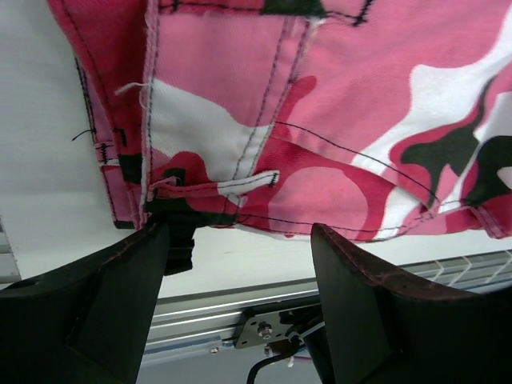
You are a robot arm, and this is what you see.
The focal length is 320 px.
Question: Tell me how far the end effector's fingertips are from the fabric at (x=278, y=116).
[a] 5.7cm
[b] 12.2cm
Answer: [a] 5.7cm

